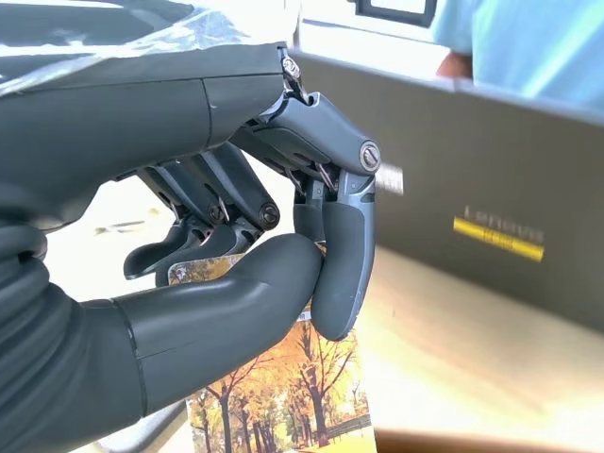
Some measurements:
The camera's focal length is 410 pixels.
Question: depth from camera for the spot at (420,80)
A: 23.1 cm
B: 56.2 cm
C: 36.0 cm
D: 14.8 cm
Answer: A

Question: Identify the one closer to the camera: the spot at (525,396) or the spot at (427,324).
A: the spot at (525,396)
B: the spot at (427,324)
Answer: A

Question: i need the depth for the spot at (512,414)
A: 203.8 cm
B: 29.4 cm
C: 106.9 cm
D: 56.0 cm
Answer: B

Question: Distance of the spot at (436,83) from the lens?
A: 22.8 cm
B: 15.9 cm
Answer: A

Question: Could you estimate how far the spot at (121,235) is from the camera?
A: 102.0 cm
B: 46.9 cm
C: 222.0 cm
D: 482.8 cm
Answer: B

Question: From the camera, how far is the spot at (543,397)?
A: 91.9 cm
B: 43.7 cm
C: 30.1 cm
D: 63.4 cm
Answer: C

